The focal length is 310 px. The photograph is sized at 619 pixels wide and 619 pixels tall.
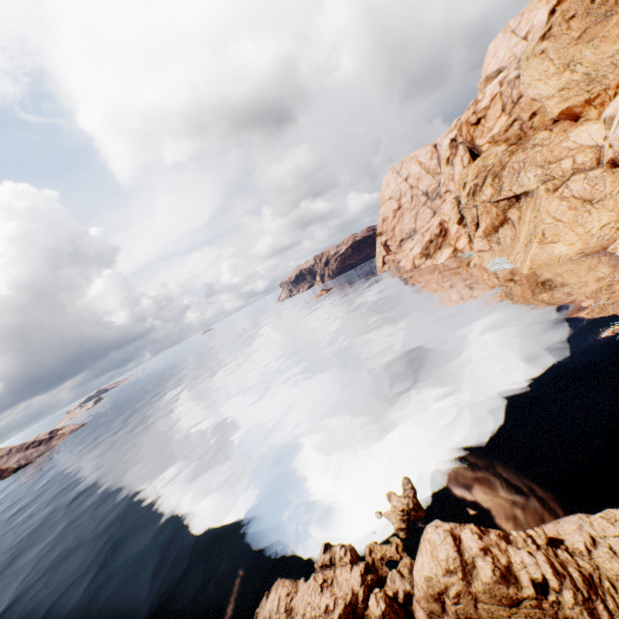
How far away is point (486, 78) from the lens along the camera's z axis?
242ft

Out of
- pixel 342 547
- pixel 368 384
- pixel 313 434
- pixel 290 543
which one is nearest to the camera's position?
pixel 342 547

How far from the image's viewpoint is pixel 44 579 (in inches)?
1064

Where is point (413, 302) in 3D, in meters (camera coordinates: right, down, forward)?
(16.37, -1.14, 48.72)

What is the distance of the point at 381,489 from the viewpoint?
17.5 m

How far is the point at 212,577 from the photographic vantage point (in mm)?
17766

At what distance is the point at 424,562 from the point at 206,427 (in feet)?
123

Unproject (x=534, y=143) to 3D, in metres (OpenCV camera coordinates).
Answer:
(30.92, -22.81, 42.56)

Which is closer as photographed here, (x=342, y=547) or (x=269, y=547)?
(x=342, y=547)

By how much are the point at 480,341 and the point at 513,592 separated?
68.6 ft

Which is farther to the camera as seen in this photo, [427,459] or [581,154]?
[581,154]

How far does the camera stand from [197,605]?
54.1 ft

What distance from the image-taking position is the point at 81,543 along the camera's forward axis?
2978 cm

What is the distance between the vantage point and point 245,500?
2294cm

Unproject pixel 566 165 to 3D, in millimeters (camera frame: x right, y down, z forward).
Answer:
(31113, -17402, 37500)

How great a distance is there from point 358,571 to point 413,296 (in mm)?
43689

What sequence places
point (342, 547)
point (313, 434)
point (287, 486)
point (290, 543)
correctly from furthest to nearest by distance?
point (313, 434) > point (287, 486) > point (290, 543) > point (342, 547)

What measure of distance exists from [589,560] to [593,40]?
158 feet

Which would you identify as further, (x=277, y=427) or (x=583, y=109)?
(x=583, y=109)

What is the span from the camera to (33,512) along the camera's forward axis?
4716cm

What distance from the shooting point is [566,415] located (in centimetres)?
1588

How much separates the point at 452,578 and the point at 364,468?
32.7 ft

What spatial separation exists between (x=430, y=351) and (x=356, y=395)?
841 cm
